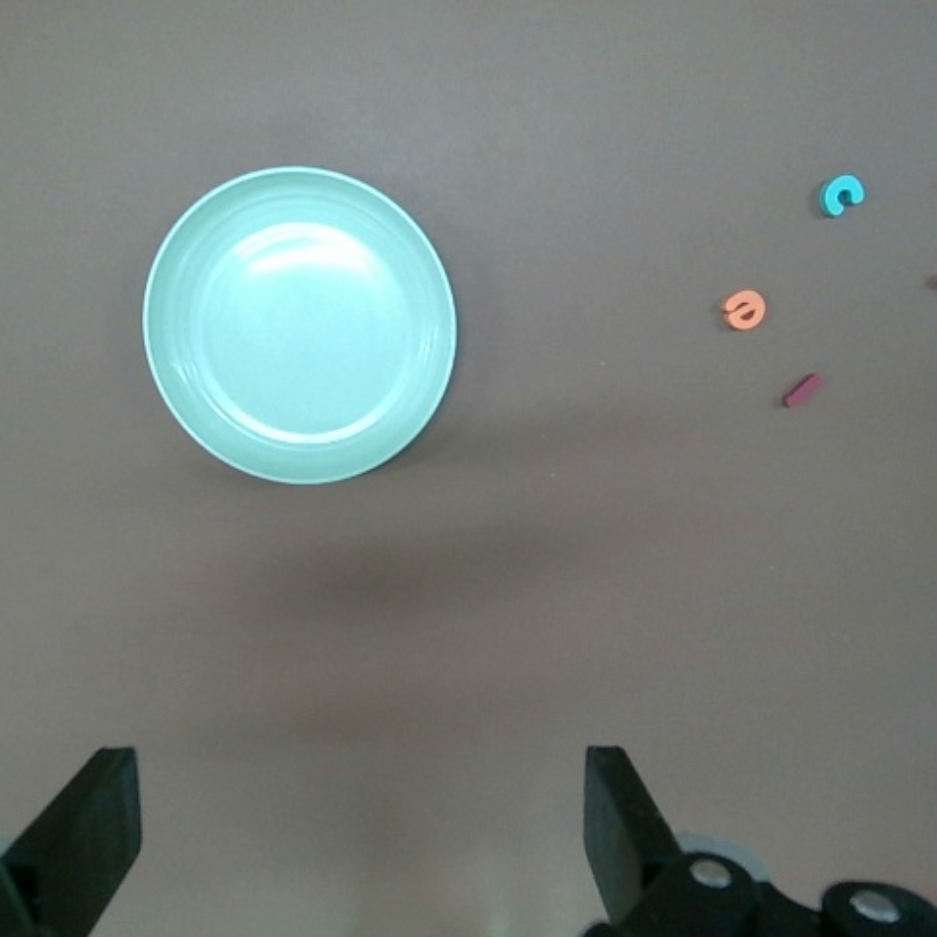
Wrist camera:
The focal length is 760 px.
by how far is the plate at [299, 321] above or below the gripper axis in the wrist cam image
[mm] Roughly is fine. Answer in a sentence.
Offset is 135 mm up.
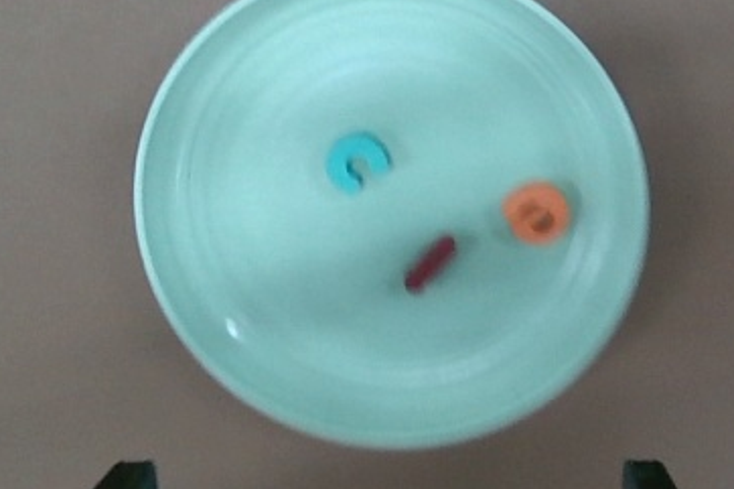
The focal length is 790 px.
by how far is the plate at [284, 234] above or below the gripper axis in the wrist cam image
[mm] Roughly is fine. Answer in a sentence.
Offset is 26 mm up.
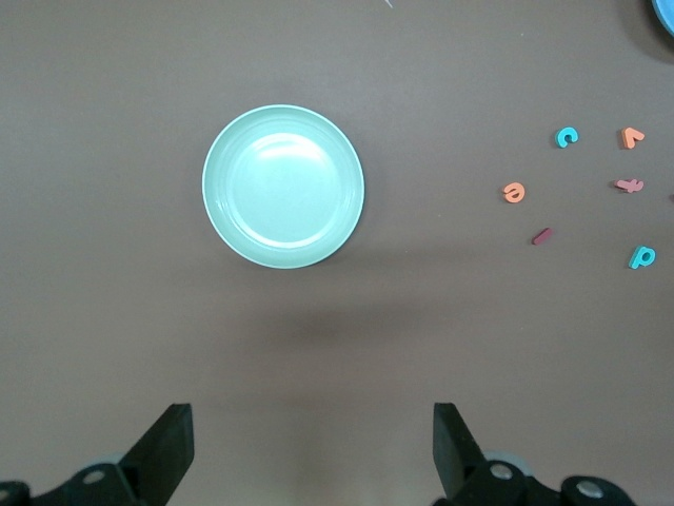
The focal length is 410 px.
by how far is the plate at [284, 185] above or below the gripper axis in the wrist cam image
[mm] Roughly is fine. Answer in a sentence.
Offset is 123 mm up.
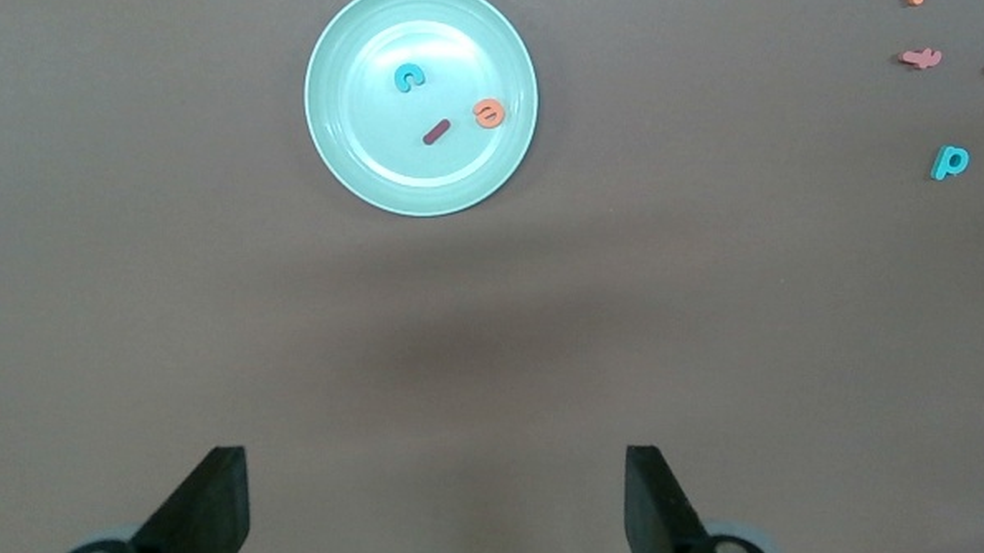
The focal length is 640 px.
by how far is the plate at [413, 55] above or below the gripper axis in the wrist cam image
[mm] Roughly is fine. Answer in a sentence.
Offset is 169 mm up.
